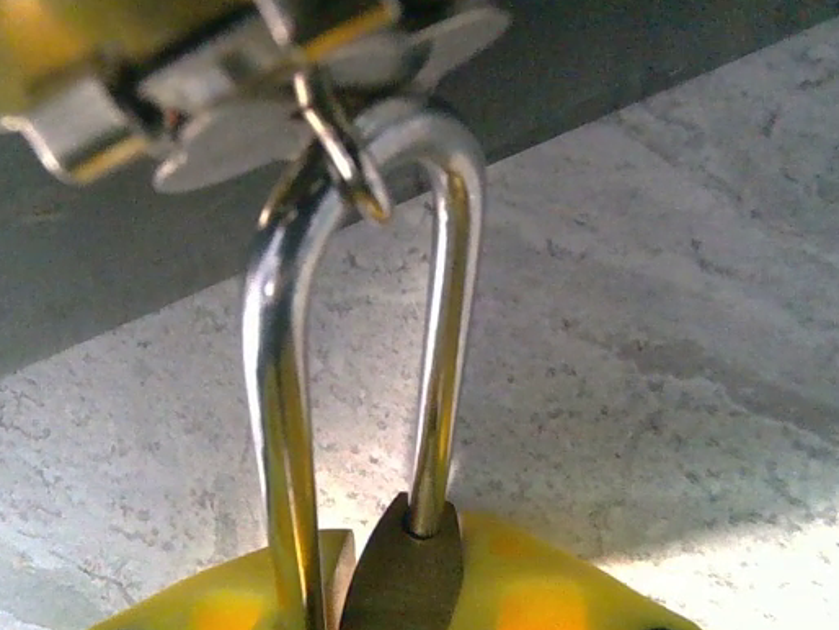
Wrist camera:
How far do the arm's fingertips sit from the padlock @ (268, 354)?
55mm away.
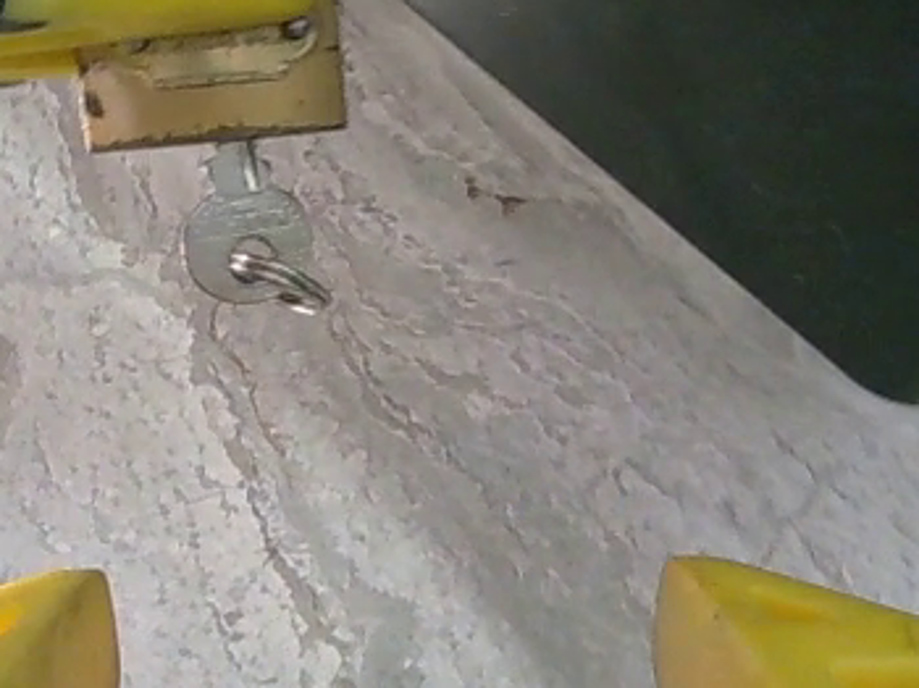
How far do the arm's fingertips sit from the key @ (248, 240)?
50mm away.
